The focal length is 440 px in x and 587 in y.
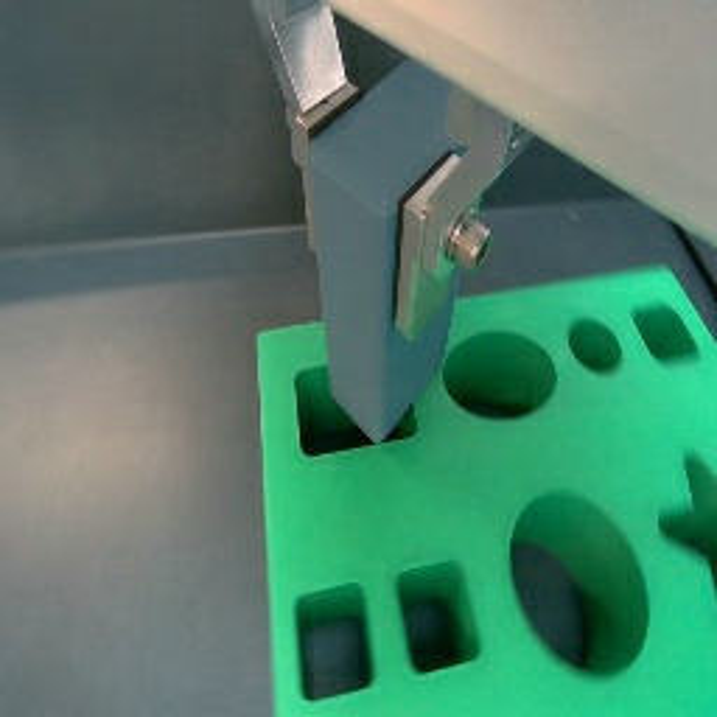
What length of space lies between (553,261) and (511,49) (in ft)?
0.895

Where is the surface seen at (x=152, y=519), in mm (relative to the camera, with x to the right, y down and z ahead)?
(-103, 63, 226)

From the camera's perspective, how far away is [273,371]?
21.0 cm

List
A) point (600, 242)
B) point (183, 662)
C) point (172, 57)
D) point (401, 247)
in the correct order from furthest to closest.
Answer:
point (600, 242) → point (172, 57) → point (183, 662) → point (401, 247)

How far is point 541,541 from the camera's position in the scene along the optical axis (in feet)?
0.719

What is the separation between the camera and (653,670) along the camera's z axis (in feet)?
0.513

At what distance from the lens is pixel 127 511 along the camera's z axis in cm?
22.8

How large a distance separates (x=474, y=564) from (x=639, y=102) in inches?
5.54

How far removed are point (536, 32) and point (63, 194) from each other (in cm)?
32.0

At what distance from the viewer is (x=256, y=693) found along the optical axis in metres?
0.193

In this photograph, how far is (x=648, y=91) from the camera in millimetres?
61

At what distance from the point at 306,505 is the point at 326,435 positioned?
6.7 centimetres

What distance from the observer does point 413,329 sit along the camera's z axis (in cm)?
13.8

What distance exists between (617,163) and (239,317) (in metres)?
0.247

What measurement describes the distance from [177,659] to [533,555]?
0.176 meters

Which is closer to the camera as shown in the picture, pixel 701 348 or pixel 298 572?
pixel 298 572

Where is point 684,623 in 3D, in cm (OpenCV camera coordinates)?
(12.6, 7.5, 16.4)

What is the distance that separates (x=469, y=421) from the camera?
199mm

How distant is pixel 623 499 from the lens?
0.184 metres

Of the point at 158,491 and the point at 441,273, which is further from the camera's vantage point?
the point at 158,491

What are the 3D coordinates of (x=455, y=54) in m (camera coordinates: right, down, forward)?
(0.019, -0.041, 0.078)

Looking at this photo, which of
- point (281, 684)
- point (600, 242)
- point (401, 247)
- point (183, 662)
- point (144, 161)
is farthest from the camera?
point (600, 242)

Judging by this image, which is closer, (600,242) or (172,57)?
(172,57)
